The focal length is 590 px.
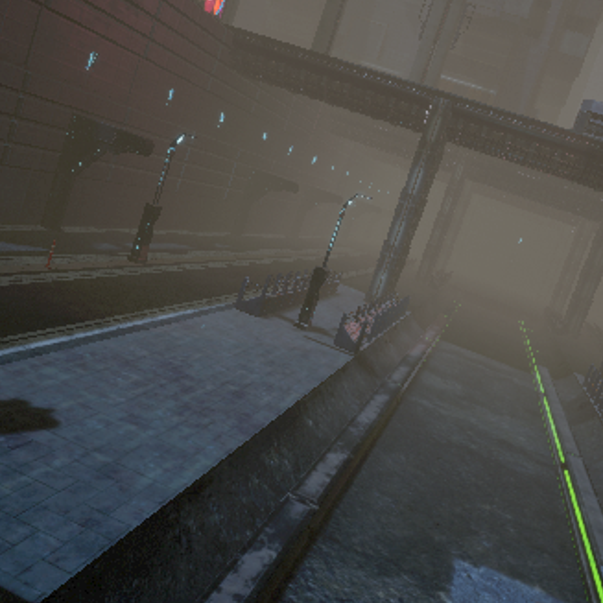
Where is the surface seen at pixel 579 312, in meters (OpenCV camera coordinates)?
(24.92, 0.96, 49.78)

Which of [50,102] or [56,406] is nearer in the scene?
[56,406]

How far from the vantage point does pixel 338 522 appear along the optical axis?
12925 millimetres

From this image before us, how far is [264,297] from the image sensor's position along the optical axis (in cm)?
2270

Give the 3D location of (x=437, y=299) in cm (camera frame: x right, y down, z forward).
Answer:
(1167, -24, 4855)

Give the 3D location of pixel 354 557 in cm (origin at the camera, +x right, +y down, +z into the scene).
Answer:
(113, 498, 1189)

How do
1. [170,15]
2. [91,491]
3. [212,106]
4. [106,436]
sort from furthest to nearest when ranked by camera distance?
[212,106]
[170,15]
[106,436]
[91,491]

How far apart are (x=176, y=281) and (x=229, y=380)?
31.3 feet

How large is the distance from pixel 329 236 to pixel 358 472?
5263cm

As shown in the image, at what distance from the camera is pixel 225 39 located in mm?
33108

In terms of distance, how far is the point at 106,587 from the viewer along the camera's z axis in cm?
859

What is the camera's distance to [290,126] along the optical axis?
45474mm

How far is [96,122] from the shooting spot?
2509 cm

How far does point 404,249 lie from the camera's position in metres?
34.5

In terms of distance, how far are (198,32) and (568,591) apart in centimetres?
2926

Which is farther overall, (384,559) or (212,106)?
(212,106)

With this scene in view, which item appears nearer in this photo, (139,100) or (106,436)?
(106,436)

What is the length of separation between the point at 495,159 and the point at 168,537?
4325cm

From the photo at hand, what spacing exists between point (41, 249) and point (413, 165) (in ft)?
60.9

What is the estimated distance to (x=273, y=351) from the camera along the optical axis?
63.6ft

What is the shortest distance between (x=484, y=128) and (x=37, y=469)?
87.0 ft

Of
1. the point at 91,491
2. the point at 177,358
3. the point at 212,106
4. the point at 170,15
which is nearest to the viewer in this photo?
the point at 91,491

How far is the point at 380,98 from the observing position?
31.2 m
